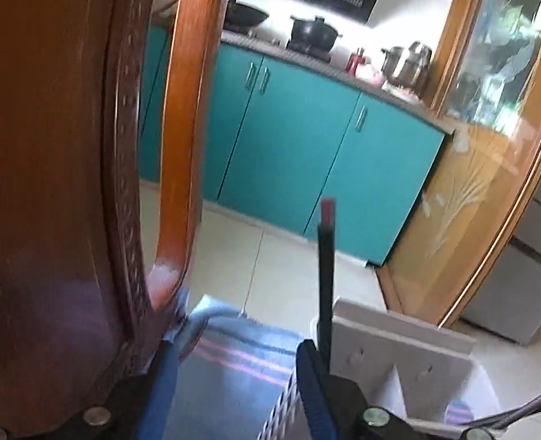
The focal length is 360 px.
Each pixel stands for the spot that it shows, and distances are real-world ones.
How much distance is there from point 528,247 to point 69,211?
184.0 cm

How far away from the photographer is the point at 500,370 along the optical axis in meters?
1.338

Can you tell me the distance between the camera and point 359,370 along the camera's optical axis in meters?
0.223

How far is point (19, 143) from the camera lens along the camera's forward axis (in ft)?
0.322

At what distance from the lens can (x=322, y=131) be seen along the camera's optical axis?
4.791ft

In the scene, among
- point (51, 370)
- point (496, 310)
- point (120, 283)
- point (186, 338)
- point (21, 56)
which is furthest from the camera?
point (496, 310)

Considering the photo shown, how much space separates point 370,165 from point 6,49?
151.8cm

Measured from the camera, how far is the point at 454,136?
1.393m

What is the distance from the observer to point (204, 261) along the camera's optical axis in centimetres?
126.6

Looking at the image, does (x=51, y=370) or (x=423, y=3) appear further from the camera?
(x=423, y=3)

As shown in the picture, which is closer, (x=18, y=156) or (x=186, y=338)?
(x=18, y=156)

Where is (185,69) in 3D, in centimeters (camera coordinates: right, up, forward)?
(-6.1, 11.5, 24.6)

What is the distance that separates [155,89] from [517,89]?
142.9cm

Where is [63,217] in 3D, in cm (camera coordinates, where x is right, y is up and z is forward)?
(-8.7, 0.3, 13.3)

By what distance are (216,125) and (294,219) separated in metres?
0.548

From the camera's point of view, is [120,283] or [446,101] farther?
[446,101]

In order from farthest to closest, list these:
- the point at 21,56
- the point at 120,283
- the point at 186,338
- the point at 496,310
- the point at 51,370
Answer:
the point at 496,310 > the point at 186,338 > the point at 120,283 > the point at 51,370 > the point at 21,56

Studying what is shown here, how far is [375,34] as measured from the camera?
1.698 meters

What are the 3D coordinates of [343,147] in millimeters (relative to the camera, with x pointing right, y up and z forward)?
(311, 310, 1477)

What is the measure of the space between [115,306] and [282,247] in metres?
1.375

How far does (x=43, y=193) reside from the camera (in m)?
0.117

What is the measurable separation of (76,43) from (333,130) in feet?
4.636

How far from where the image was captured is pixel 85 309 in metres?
0.160
